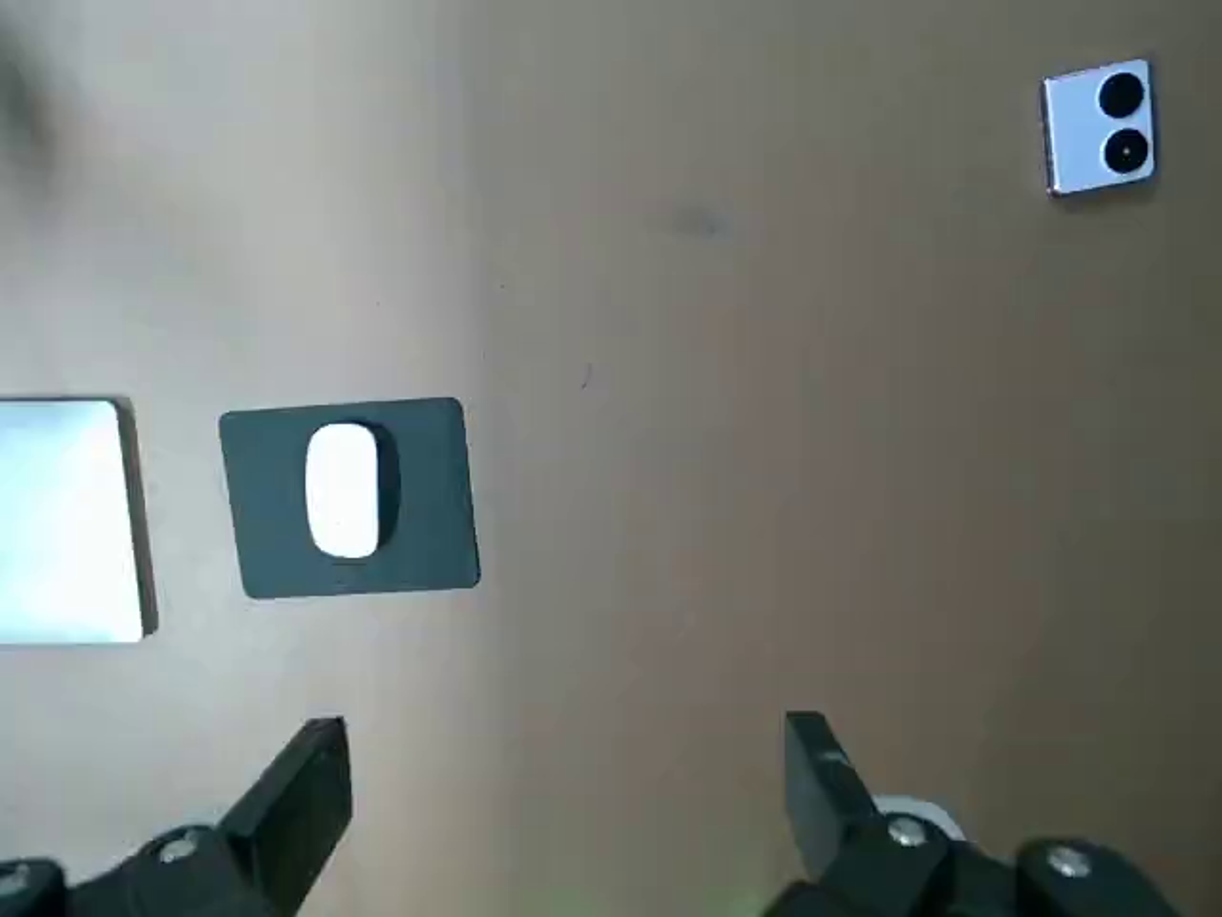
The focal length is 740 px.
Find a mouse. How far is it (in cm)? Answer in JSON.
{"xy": [340, 453], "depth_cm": 60.3}
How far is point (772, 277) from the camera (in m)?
0.59
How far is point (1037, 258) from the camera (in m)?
0.58
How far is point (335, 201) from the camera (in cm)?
58.8
